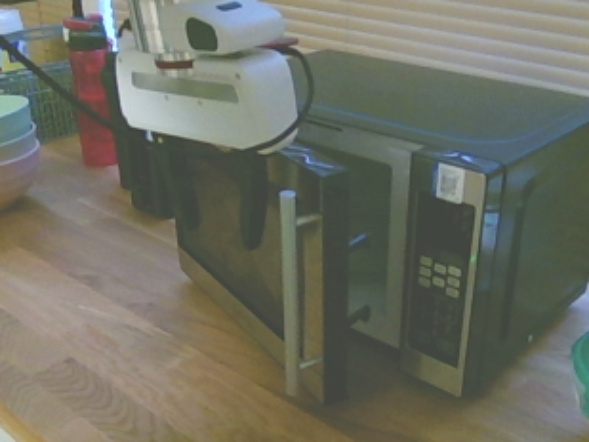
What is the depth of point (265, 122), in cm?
58.3
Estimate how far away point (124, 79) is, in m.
0.686
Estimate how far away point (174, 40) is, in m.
0.584
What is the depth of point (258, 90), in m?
0.572
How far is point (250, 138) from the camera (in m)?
0.604
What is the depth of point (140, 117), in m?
0.695
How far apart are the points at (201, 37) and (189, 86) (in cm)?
6.8
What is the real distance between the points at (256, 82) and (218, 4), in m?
0.071
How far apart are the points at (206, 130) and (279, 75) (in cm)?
8.9
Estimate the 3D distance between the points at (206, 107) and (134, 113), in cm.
10.9
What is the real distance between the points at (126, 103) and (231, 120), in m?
0.146
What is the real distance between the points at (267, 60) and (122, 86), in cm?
18.3
